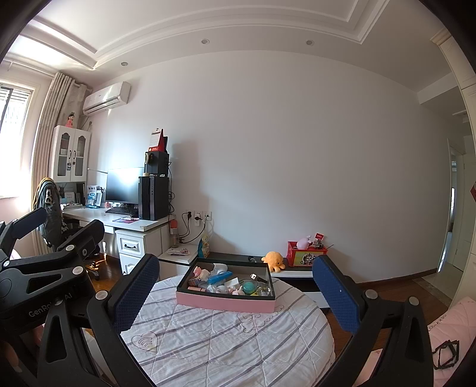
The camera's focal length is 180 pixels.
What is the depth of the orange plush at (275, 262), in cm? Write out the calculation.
True size ≈ 18.0 cm
Endpoints: (267, 252), (281, 270)
Size in the image = √((281 - 267)² + (270 - 252)²) = 23 px
Distance = focal length × true size / size in the image = 180 × 18.0 / 23 = 140.9 cm
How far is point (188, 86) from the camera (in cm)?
162.9
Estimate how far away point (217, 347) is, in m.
0.31
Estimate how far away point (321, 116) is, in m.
1.50
